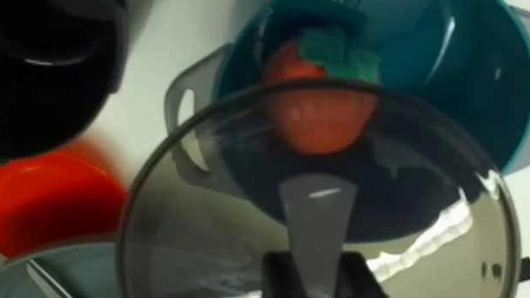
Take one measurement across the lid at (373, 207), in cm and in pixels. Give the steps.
True size: about 10.2 cm
Edges: (127, 206), (513, 208)
Apparent size = sqrt((513 - 127)^2 + (208 - 206)^2) = 386 px
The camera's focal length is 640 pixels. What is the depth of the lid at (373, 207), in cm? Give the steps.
Distance from the camera = focal length * true size / apparent size = 640 * 10.2 / 386 = 16.9 cm
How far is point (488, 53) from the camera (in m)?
0.248
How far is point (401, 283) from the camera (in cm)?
17.4
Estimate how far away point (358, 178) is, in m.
0.165
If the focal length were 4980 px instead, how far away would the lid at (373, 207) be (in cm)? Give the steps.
Distance from the camera = focal length * true size / apparent size = 4980 * 10.2 / 386 = 131.6 cm
